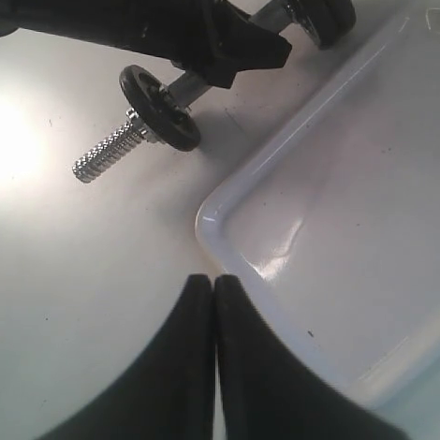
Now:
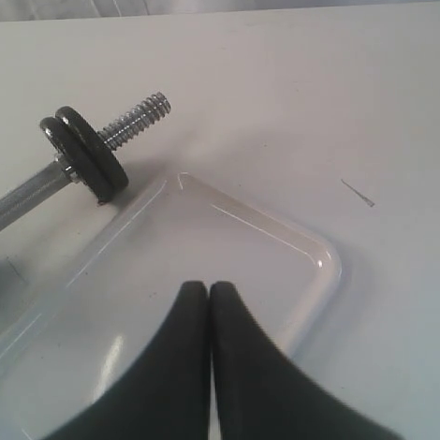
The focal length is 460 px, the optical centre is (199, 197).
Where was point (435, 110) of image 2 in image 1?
out of view
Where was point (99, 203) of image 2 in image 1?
[321, 47]
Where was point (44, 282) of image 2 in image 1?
[264, 133]
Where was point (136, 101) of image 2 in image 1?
out of view
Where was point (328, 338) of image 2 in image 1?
out of view
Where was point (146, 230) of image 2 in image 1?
[378, 79]
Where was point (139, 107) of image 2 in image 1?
out of view
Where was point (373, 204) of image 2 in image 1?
out of view
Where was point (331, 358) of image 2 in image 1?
out of view
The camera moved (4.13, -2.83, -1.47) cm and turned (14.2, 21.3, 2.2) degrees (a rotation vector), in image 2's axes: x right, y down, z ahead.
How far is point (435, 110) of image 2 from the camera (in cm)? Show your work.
Match in image 1: out of view, so can't triangulate
Estimated depth ≈ 43.8 cm
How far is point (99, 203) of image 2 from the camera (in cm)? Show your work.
Match in image 1: (321, 47)
Lens distortion: small
Corrected for the turn = (321, 47) rotated by (-14.2, -21.3, -2.2) degrees = (141, 168)
Shift in x = 141 - 99 = 42 px
Pixels from centre = 141 - 199 = -58 px
Depth = (focal length · move right - pixels from centre · move ahead) / shift = (460 · 4.13 - (-58) · (-1.47)) / 42 = (1899.8 - 85.26) / 42 = 1814.54 / 42 = 43.2 cm
